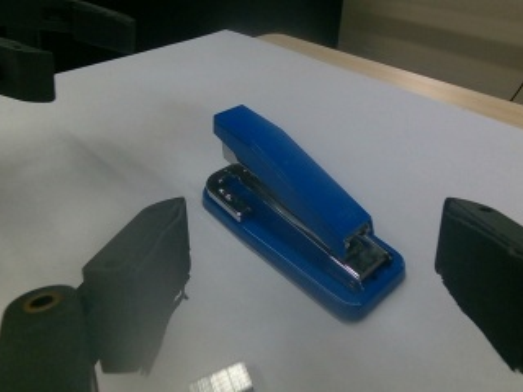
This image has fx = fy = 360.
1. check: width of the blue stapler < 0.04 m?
no
